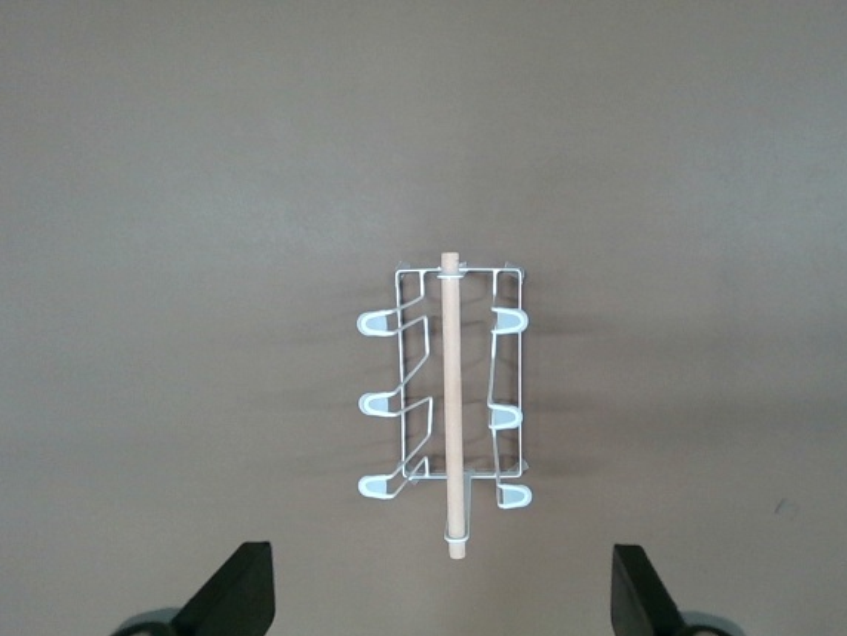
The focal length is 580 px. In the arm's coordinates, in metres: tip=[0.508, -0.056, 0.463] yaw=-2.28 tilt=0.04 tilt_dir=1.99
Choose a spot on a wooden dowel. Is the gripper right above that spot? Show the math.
Wooden dowel: at (449, 260)
Where the gripper would land: (476, 366)
Error right in the picture ≈ -0.015 m
Error up in the picture ≈ 0.105 m
Picture right, in the arm's axes = (cos(yaw), sin(yaw)) = (cos(-2.28), sin(-2.28)) = (-0.651, -0.759)
Picture up, in the arm's axes = (-sin(yaw), cos(yaw)) = (0.759, -0.651)
Move = error right × picture right + error up × picture up = -0.015 × (-0.651, -0.759) + 0.105 × (0.759, -0.651) = (0.089, -0.057) m
Goal = tip + move = (0.508, -0.056) + (0.089, -0.057) = (0.597, -0.113) m
Distance to move = √(0.089² + (-0.057)²) = 0.106 m
Lined up (within 0.02 m)? 0.106 ≥ 0.02, so no
